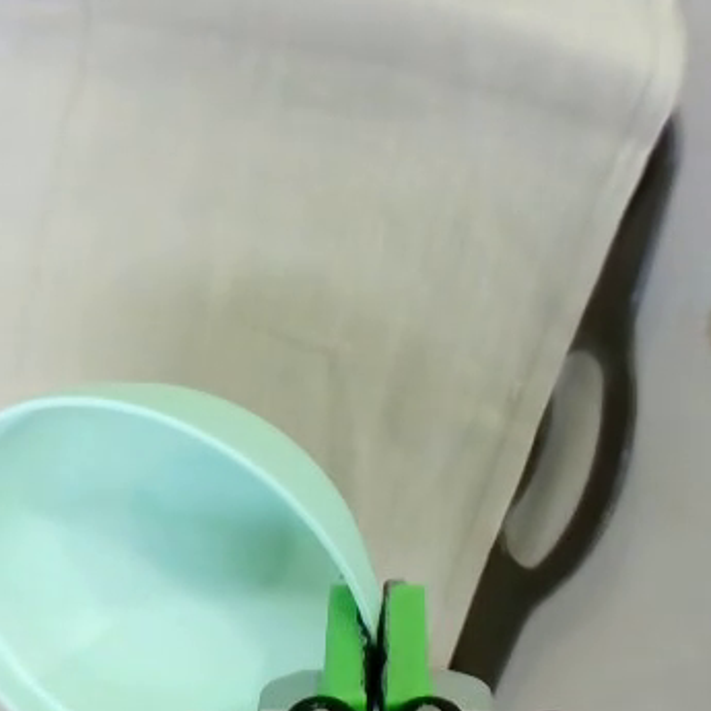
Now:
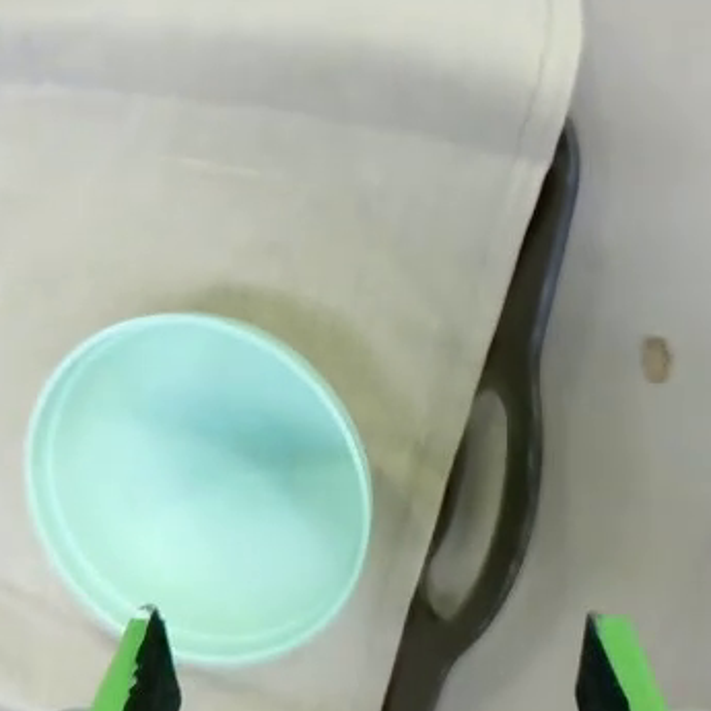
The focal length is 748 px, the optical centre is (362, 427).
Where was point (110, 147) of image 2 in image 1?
[218, 95]
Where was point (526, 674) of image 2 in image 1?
[586, 620]
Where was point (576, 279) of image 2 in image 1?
[657, 253]
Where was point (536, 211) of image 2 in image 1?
[636, 188]
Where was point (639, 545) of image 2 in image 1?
[696, 498]
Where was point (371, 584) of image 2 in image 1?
[452, 531]
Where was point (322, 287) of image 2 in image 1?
[429, 245]
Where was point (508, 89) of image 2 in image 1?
[621, 77]
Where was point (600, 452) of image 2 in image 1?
[669, 411]
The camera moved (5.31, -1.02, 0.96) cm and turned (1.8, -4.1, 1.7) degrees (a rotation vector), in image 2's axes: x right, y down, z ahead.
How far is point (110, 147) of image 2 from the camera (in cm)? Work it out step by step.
Same point in image 1: (218, 95)
Lens distortion: too large to triangulate
Depth by eye ≈ 24.4 cm
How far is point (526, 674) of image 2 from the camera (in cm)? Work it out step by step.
Same point in image 1: (586, 620)
Lens distortion: too large to triangulate
Depth by eye ≈ 27.8 cm
